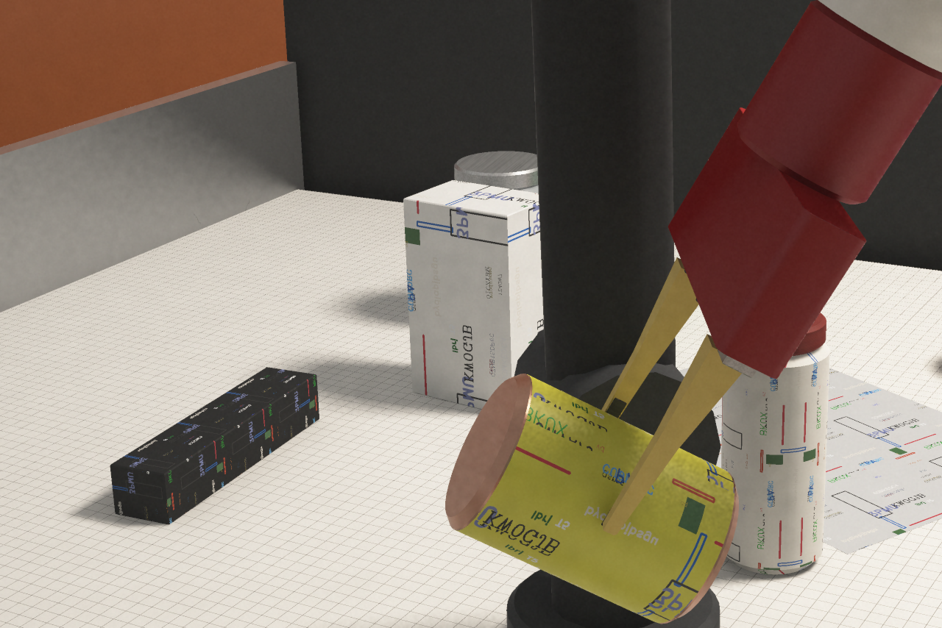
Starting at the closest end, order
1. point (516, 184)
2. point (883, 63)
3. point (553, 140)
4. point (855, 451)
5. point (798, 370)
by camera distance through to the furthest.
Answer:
point (883, 63)
point (553, 140)
point (798, 370)
point (855, 451)
point (516, 184)

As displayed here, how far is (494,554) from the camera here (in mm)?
1070

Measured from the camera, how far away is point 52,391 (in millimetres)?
1353

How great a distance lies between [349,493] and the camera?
45.66 inches

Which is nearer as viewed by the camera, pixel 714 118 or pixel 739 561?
pixel 739 561

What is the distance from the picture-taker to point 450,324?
4.213 feet

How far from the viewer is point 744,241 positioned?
696 millimetres

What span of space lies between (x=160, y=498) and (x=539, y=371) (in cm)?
32.8

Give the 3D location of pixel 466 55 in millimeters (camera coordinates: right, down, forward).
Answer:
(-4, -259, 1769)

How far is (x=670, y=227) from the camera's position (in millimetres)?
799

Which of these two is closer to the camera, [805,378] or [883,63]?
[883,63]

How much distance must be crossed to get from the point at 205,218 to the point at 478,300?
581 millimetres

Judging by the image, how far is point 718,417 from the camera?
1.261 meters

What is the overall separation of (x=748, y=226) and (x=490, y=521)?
16.3 cm

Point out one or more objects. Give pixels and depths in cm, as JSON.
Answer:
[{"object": "box", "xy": [213, 445], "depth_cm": 115.9}]

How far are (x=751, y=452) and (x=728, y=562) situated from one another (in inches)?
3.20

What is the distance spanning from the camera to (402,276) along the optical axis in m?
1.598

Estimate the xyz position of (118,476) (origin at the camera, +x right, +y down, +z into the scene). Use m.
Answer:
(-0.226, 0.104, 1.130)
